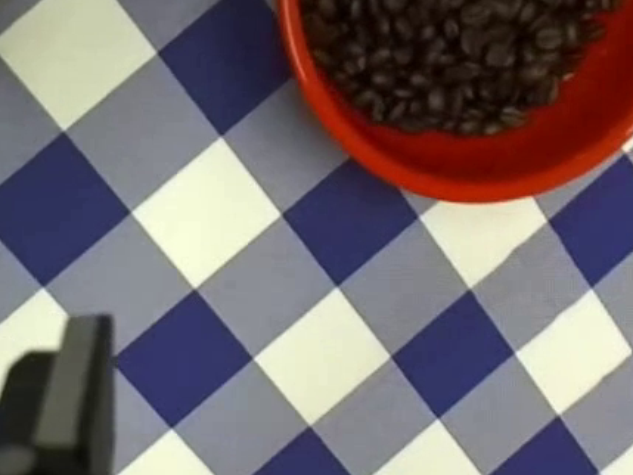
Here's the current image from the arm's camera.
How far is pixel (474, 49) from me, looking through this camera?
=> Close to 40.0 cm.
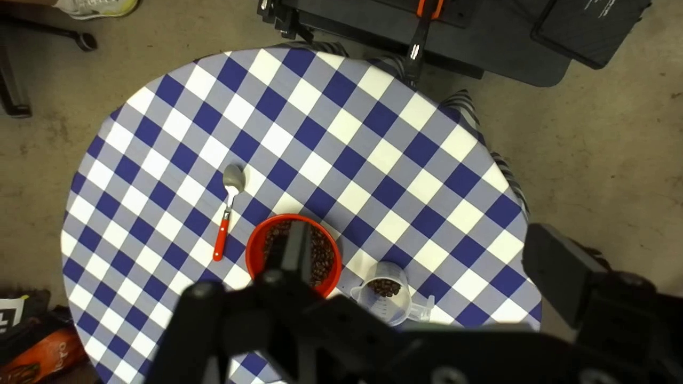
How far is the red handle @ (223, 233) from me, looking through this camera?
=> Close to 70.0 cm.
